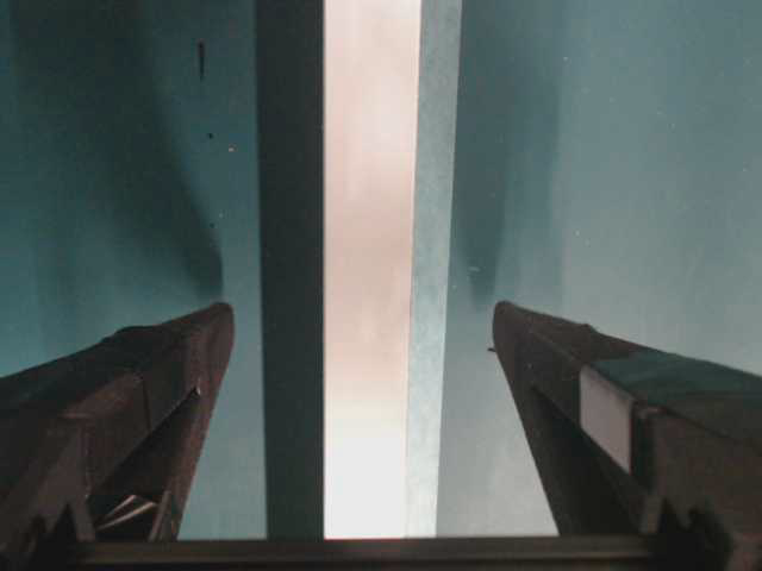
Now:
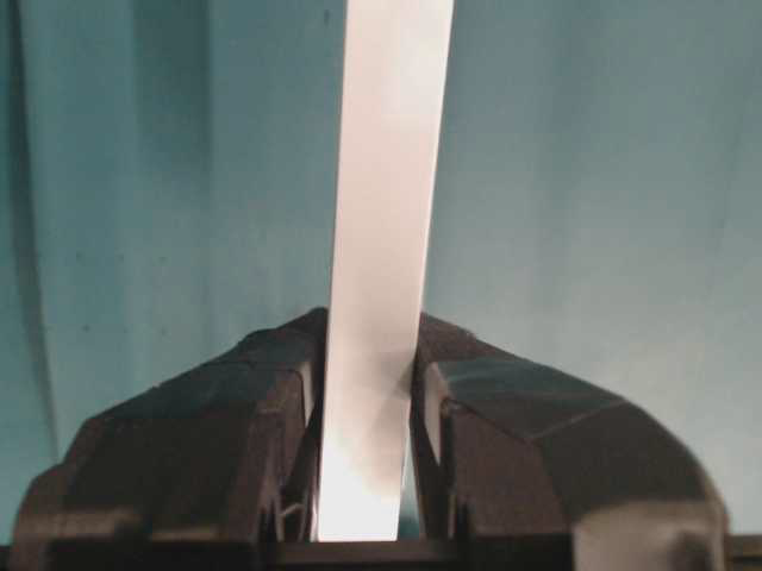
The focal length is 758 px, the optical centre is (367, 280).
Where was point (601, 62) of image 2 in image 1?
out of view
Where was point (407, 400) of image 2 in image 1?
moved
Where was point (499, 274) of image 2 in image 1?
hidden
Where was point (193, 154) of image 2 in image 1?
out of view
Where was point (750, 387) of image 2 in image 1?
out of view
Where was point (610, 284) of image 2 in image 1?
out of view
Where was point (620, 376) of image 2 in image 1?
out of view
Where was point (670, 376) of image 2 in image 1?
out of view
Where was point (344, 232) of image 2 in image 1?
moved
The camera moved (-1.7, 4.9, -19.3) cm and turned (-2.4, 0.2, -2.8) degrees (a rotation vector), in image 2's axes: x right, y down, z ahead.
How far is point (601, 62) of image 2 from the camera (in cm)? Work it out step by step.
In image 1: out of view, so can't triangulate
Depth by eye ≈ 35.2 cm
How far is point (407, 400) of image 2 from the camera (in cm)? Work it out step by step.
In image 1: it moved, so can't triangulate
Depth by eye ≈ 13.1 cm
